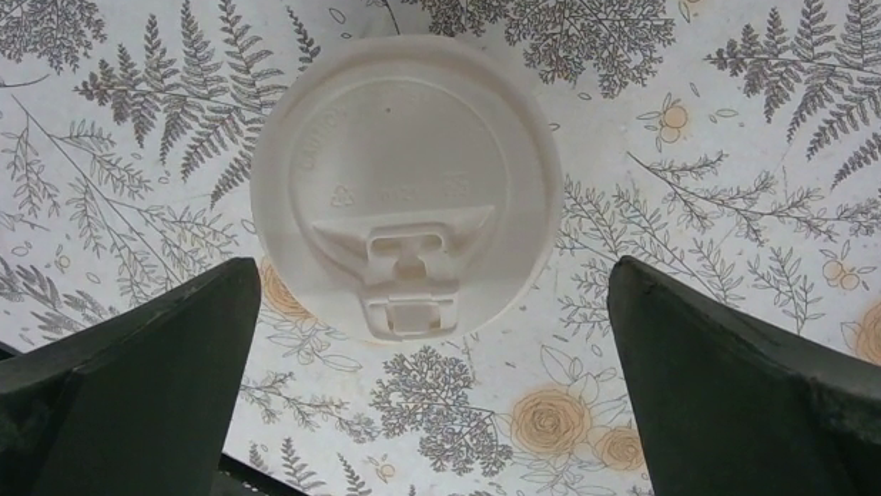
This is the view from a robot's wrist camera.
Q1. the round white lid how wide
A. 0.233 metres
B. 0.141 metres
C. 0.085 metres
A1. C.

